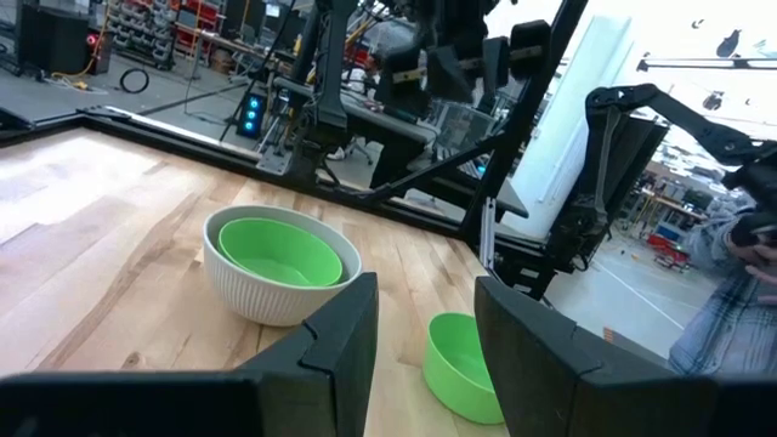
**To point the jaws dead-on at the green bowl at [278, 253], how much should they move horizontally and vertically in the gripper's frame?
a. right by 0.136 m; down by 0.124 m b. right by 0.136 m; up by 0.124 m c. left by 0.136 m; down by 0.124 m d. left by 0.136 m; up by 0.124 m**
c

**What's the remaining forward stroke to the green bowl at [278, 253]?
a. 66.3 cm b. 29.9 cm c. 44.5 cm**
b

